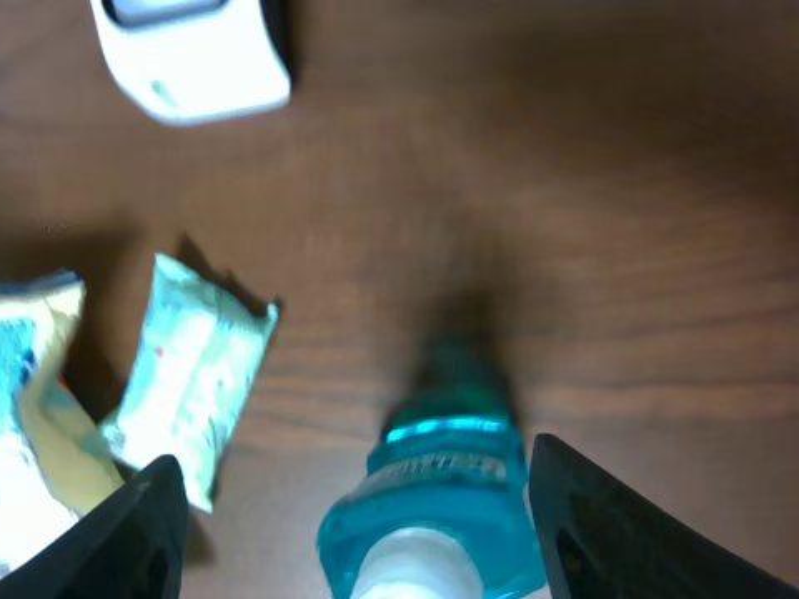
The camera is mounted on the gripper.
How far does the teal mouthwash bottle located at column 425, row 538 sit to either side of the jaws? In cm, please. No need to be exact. Right by 2 cm
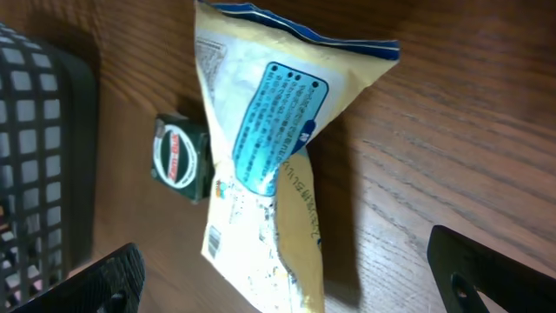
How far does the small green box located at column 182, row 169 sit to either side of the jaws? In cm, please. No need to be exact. Left by 8 cm
